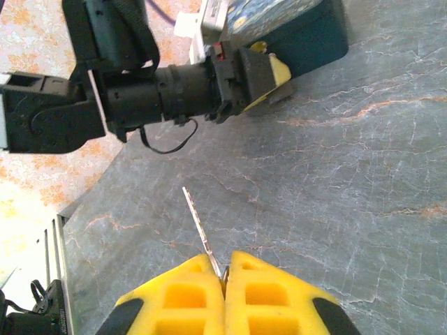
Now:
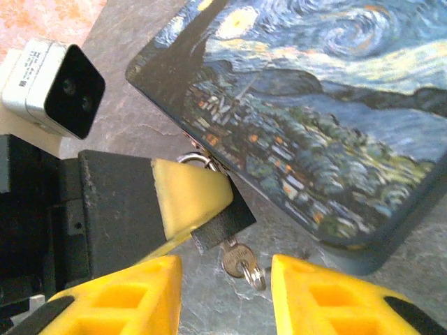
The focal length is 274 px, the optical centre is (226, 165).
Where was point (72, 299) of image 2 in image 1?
on the gripper
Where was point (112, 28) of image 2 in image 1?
hidden
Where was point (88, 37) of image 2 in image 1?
hidden
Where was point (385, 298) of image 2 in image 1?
on the gripper
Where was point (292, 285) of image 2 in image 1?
on the gripper
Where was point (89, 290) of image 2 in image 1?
on the gripper
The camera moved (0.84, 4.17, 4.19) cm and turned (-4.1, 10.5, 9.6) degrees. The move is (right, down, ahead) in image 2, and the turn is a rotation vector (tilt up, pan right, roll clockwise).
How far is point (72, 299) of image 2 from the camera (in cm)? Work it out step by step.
In image 1: it moves with the camera, so can't triangulate
Estimated depth ≈ 6.3 cm
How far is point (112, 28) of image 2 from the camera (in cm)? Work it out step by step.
In image 1: hidden, so can't triangulate
Estimated depth ≈ 45.8 cm
